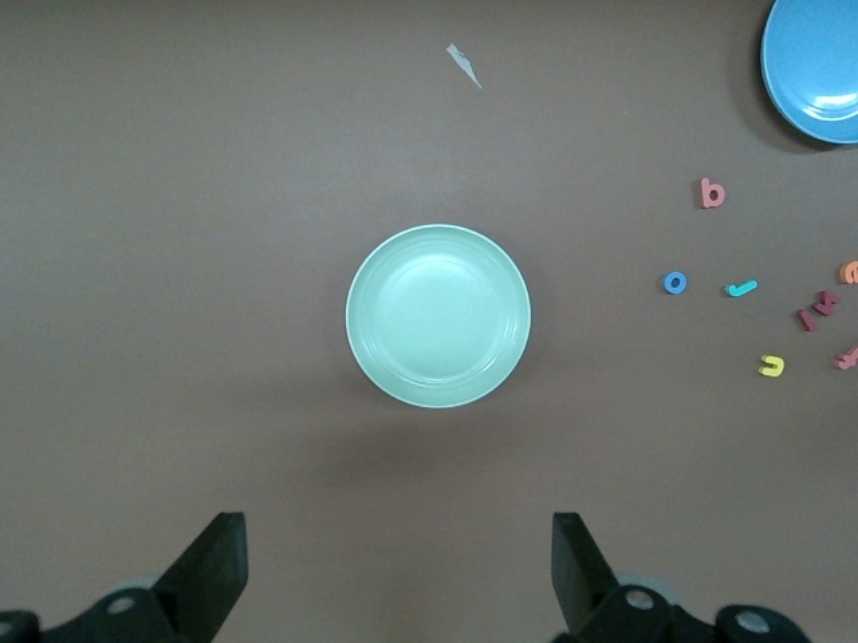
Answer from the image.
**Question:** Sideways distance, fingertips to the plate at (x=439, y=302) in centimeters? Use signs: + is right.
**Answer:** +1.6

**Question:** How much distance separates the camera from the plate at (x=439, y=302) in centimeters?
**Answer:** 57.3

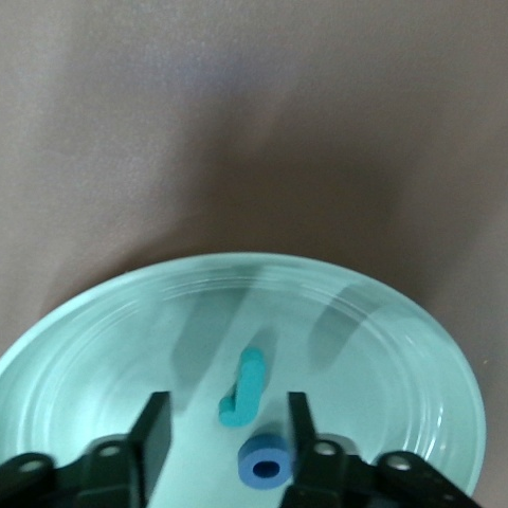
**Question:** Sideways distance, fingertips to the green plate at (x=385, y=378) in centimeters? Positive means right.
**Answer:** +6.4

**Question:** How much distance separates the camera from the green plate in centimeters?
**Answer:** 16.6

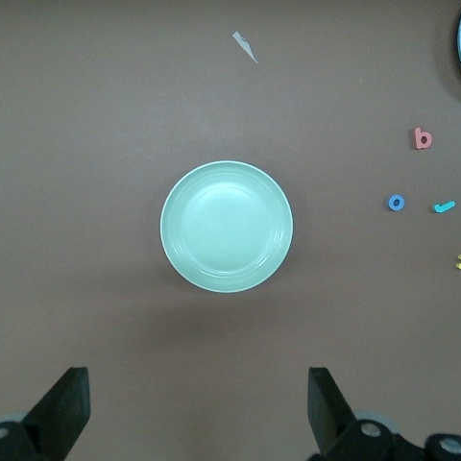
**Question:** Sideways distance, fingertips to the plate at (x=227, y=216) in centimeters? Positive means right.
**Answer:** +1.6

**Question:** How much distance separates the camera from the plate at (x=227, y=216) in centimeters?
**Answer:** 57.3

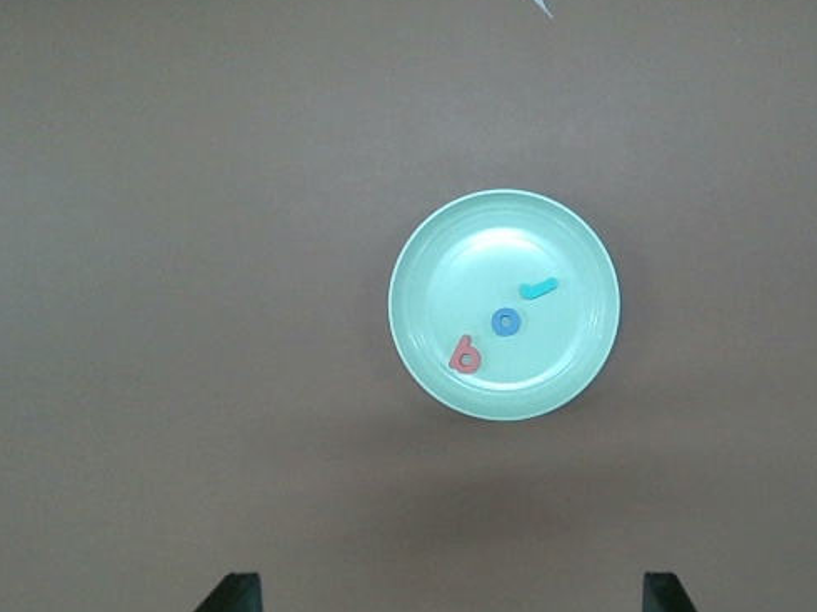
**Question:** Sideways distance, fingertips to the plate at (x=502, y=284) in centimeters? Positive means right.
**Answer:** +1.6

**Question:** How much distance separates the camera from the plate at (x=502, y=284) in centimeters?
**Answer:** 57.0

